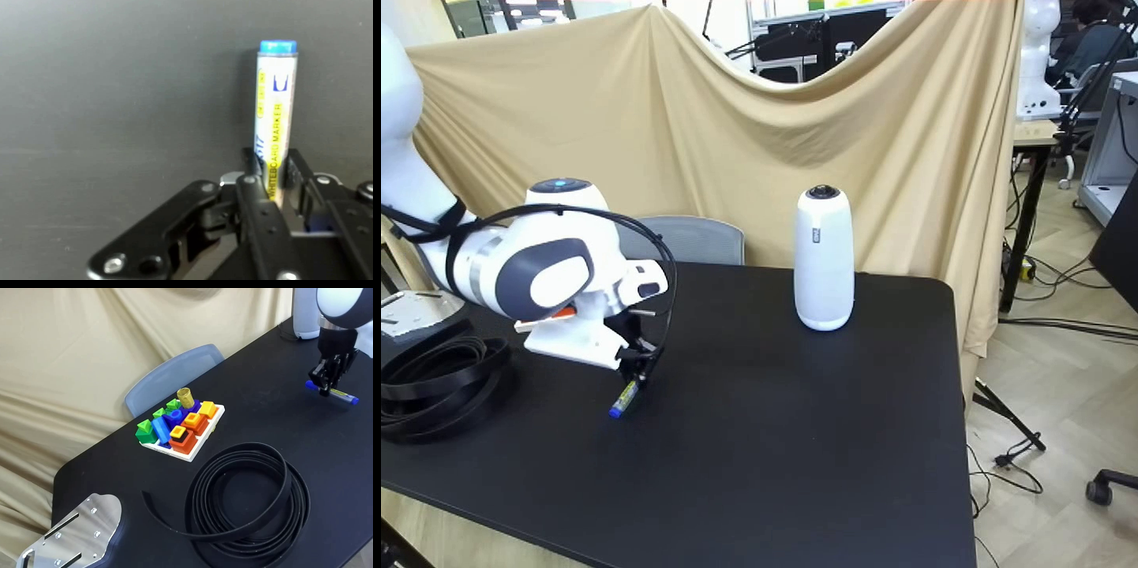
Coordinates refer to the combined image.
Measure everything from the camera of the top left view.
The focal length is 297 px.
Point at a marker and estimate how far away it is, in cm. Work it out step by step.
Pixel: (276, 120)
Edges: (254, 122), (290, 123)
Apparent span = √((290 - 254)² + (123 - 122)²) = 36 px
Actual span ≈ 1.8 cm
Depth = focal length × actual span / apparent span = 297 × 1.8 / 36 = 14.9 cm
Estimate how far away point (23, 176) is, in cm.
18.6
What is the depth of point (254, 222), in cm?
9.3
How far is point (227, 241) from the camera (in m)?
0.218
